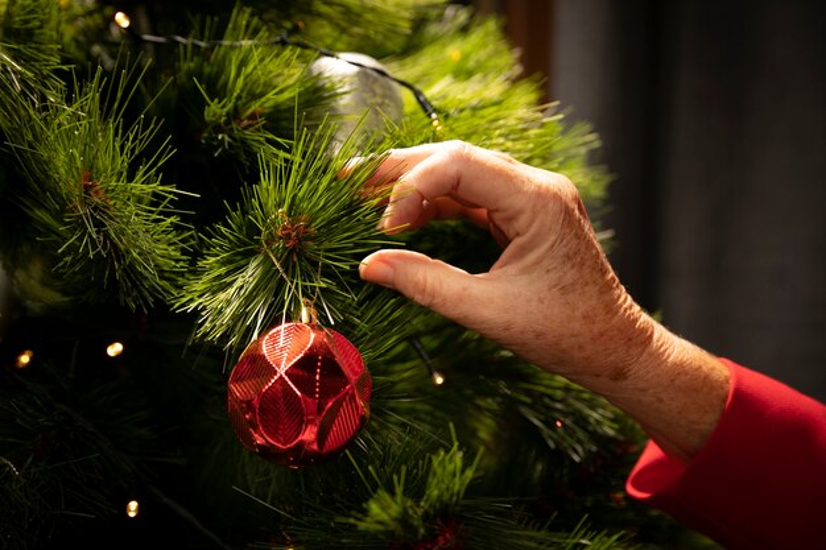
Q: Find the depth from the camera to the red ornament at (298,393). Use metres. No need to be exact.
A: 0.61m
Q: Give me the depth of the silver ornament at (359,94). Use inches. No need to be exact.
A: 30in
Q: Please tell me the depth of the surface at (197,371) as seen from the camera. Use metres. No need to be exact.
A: 0.81m
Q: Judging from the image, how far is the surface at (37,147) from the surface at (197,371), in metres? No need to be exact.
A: 0.22m
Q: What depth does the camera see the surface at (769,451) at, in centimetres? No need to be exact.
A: 83cm
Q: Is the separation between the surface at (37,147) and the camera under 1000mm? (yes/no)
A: yes
